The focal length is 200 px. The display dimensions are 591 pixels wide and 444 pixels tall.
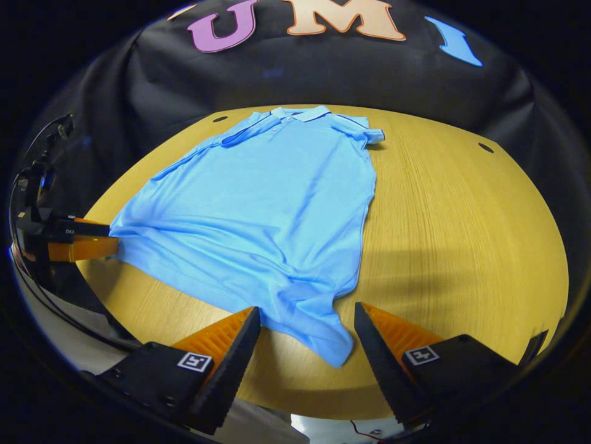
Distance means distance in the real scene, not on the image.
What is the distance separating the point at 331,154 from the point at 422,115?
0.505 m

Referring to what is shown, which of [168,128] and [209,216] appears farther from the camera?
[168,128]

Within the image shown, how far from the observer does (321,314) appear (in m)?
0.127

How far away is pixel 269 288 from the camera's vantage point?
0.473ft

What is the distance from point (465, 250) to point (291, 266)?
0.178m

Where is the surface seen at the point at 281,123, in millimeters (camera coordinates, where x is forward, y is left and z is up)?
(387, 33, 249)

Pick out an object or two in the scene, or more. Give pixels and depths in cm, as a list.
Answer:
- shirt (266, 203): 21.4 cm

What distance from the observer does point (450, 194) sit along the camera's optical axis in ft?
0.660

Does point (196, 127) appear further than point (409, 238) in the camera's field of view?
Yes

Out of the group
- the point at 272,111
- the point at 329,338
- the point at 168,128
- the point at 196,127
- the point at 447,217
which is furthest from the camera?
the point at 168,128

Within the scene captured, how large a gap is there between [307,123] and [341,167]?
20.4 cm

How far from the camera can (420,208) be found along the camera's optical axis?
0.620 ft

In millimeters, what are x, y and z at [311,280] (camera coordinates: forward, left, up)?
(147, -12, -51)

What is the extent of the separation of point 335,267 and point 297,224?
0.062 metres

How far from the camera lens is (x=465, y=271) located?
12.9cm

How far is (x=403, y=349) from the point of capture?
0.067 meters

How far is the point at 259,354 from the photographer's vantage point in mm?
113

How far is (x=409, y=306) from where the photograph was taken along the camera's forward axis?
121 millimetres
